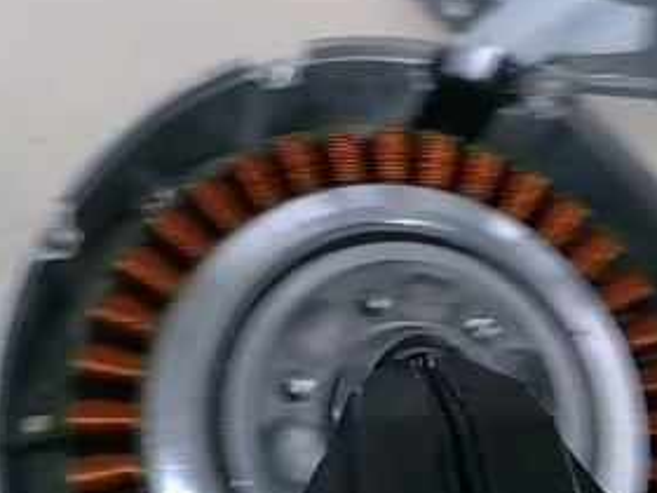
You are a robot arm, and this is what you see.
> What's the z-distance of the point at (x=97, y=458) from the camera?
About 10.0 centimeters.
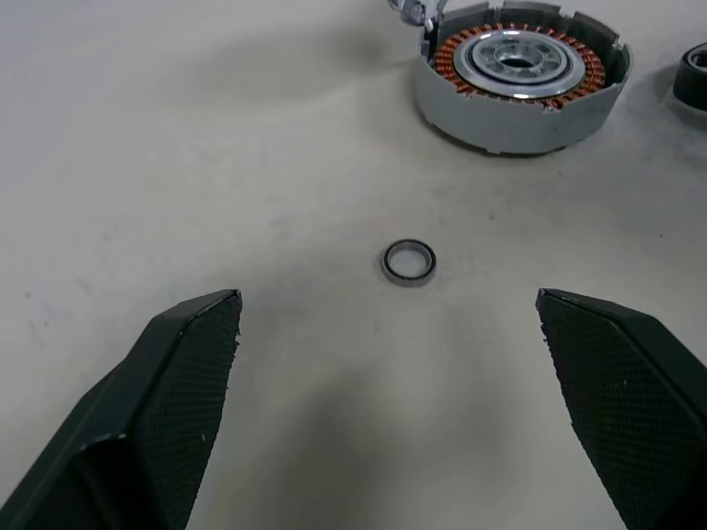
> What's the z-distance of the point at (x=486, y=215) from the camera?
About 17.4 centimeters.
